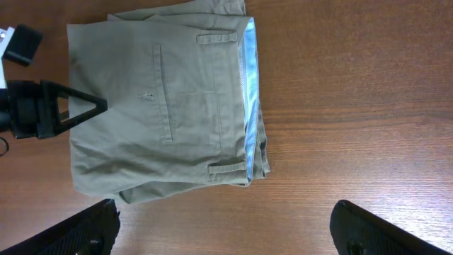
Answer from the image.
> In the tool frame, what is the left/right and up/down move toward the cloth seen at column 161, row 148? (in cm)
To line the gripper up with the cloth seen at column 161, row 148 in its own frame, it should move 9.3 cm left and 9.6 cm down.
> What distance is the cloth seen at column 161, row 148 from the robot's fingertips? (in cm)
From the fingertips, the distance to the cloth seen at column 161, row 148 comes to 25.6 cm.
